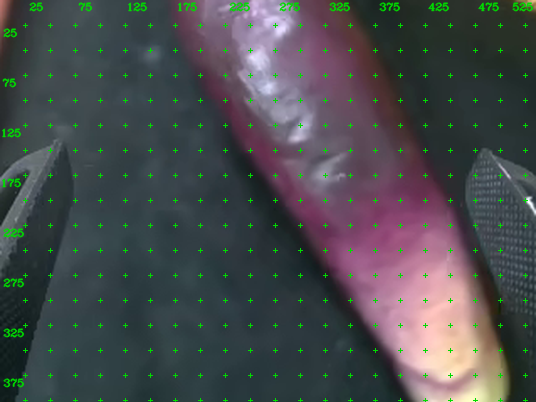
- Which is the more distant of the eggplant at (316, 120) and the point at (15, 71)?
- the point at (15, 71)
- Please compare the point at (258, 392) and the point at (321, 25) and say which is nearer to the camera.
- the point at (321, 25)
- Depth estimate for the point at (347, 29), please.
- 133 mm
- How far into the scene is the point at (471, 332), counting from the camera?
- 139 mm
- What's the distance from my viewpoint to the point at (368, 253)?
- 132 mm
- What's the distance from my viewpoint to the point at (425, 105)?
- 164 mm
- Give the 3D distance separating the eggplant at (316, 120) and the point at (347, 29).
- 24 mm
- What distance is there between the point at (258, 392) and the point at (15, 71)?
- 126 mm
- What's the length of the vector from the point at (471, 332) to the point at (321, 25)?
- 83 mm
